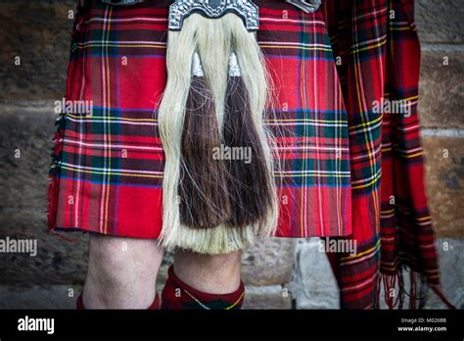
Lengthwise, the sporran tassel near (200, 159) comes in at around 0.9 ft.
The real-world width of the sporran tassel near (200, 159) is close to 0.2 ft.
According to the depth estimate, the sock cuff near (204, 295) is 4.8 ft from the camera.
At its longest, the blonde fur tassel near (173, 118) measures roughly 1.2 ft.
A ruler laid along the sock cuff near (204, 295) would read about 0.4 ft.
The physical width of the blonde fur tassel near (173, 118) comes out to 0.5 ft.
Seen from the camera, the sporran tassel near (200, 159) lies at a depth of 4.4 ft.
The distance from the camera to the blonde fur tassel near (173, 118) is 4.3 ft.
